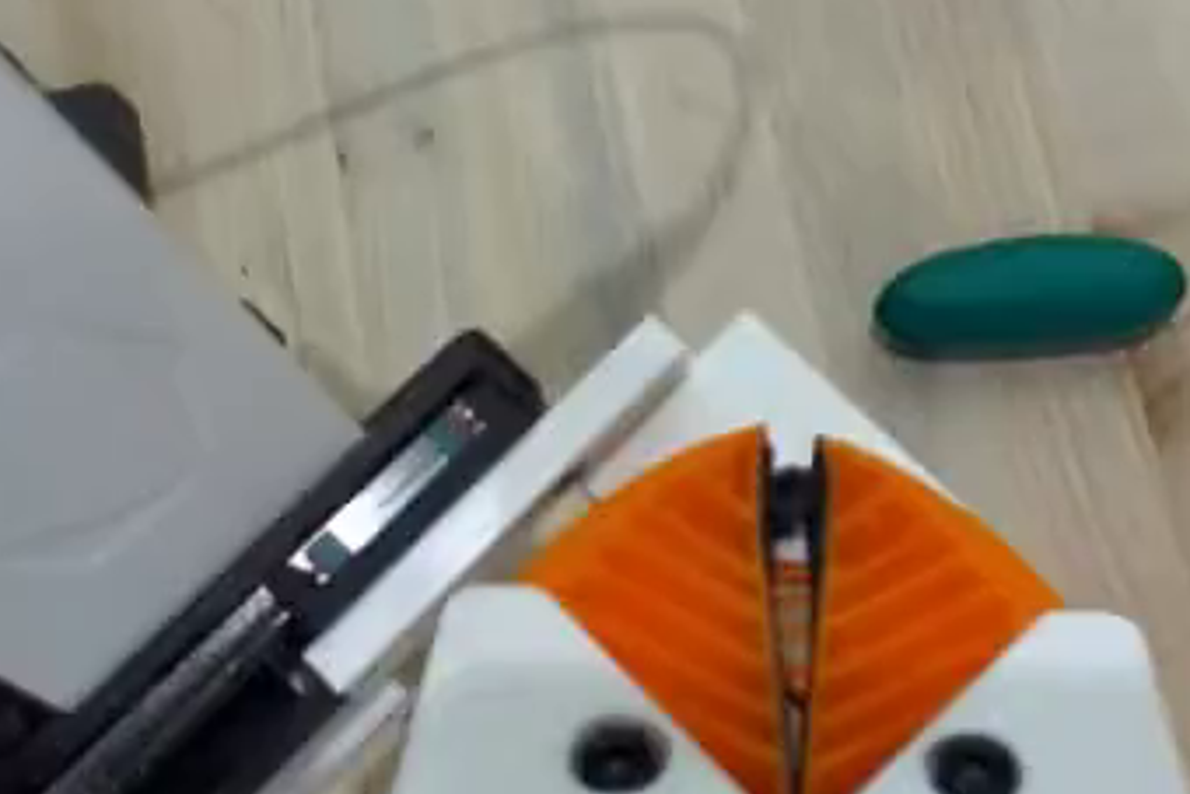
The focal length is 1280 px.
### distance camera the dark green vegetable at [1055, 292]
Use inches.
Depth: 14.7 inches.

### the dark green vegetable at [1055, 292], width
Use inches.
That'd be about 1.4 inches.

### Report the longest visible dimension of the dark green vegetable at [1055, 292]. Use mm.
Roughly 92 millimetres at its longest.

